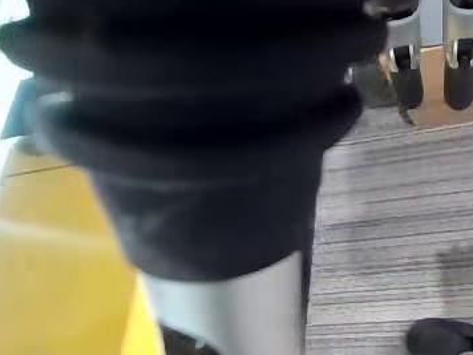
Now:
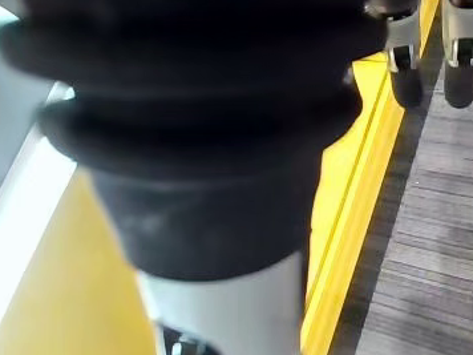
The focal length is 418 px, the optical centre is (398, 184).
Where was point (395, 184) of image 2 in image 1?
hidden
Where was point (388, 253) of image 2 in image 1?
[313, 316]
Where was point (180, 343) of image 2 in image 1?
on the gripper
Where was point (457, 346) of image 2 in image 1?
out of view
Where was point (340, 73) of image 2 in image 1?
on the gripper
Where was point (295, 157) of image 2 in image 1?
on the gripper
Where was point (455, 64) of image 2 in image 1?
on the gripper
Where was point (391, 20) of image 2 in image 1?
on the gripper
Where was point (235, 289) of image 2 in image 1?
on the gripper
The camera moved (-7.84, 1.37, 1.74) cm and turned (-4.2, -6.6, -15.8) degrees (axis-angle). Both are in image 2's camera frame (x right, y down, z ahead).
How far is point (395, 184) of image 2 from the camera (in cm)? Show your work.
Match in image 1: hidden, so can't triangulate
Depth ~ 63.7 cm
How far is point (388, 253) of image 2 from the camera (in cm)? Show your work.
Match in image 1: (313, 316)
Lens distortion: small
Without the rotation = (313, 316) rotated by (4.2, 6.6, 15.8) degrees = (336, 261)
Disparity in x = 336 - 388 = -52 px
Pixels from centre = 336 - 398 = -62 px
Depth = (focal length * move right - pixels from centre * move ahead) / disparity = (418 * (-7.84) - (-62) * 1.74) / (-52) = (-3277.12 - (-107.88)) / (-52) = -3169.24 / (-52) = 60.9 cm
